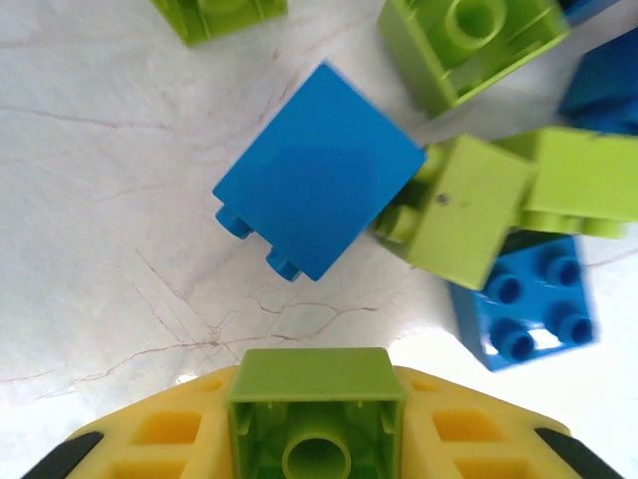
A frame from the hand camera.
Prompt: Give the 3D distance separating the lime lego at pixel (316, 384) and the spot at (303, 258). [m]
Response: 0.028 metres

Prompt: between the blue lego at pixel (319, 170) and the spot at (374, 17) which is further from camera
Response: the spot at (374, 17)

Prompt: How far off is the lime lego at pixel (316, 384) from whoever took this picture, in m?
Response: 0.073 metres

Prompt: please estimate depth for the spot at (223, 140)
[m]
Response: 0.116 metres

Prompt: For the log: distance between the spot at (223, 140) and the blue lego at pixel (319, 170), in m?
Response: 0.043 metres

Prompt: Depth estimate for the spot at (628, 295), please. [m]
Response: 0.125 metres

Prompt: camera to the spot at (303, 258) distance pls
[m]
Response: 0.089 metres

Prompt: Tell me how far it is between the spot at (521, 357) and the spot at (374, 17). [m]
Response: 0.105 metres

